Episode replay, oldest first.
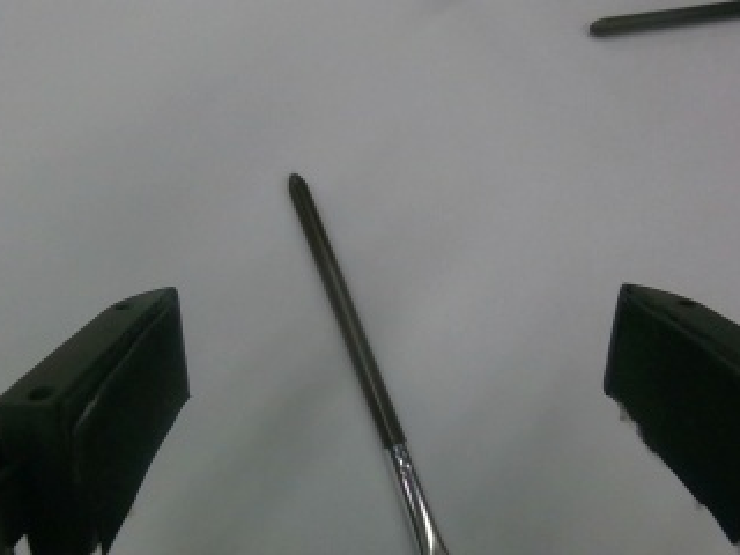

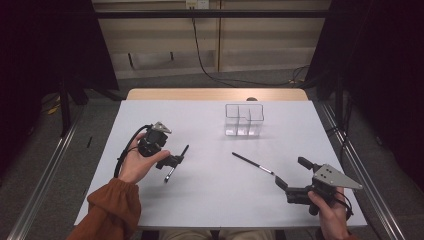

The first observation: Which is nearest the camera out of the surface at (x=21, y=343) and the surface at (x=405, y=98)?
surface at (x=21, y=343)
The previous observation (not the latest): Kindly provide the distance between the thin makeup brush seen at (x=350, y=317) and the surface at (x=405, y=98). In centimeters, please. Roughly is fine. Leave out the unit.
10
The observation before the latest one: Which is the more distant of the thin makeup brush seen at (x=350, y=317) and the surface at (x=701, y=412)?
thin makeup brush seen at (x=350, y=317)
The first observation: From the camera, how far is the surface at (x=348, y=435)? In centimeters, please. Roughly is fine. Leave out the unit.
16
